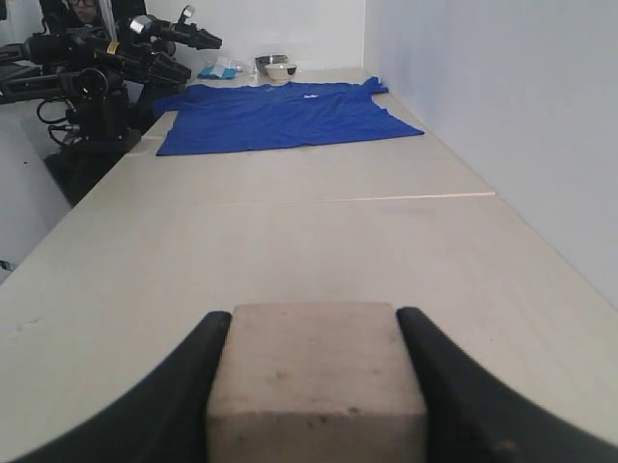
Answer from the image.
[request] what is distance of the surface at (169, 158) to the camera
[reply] approx. 100.1 centimetres
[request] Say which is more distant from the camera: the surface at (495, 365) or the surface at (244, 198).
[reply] the surface at (244, 198)
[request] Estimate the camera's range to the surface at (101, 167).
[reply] approx. 111.9 centimetres
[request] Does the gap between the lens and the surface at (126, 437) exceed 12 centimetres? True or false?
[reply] false
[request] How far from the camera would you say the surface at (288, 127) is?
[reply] approx. 120.9 centimetres
